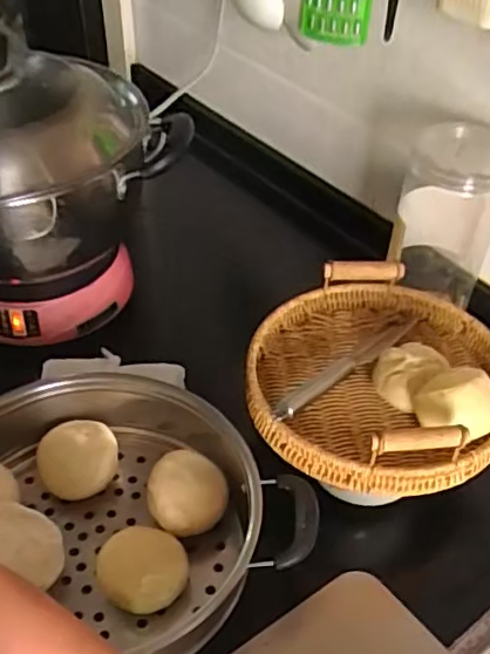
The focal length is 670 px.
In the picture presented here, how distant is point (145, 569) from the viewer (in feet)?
1.66

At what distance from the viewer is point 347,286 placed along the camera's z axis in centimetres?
67.7

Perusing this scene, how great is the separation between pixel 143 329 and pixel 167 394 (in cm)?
48.9

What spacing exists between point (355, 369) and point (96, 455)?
0.24 m

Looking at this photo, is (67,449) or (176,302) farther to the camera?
(176,302)

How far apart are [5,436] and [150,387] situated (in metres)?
0.14

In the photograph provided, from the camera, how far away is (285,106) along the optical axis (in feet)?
3.25

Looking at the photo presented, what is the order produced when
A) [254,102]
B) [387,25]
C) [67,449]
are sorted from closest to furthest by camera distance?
[67,449], [387,25], [254,102]

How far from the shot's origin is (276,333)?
65.8cm

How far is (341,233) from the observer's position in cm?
91.8

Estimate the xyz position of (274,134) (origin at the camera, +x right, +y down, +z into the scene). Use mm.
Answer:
(42, -257, 1037)

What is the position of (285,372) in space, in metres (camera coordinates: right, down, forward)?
(0.037, 0.045, 0.626)

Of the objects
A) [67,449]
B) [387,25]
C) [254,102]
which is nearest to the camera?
[67,449]

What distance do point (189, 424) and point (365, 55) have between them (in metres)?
0.46

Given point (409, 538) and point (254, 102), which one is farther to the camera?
point (254, 102)

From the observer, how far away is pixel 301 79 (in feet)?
3.04

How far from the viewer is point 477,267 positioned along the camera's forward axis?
75.3 centimetres

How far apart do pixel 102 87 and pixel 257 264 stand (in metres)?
0.40

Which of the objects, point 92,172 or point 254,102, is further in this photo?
point 254,102

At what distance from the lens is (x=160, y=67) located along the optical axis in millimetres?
1147

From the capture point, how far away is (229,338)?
3.493 feet

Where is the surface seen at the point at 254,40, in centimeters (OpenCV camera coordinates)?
(1.2, -34.1, 94.6)

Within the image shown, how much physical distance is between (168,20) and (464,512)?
2.636ft
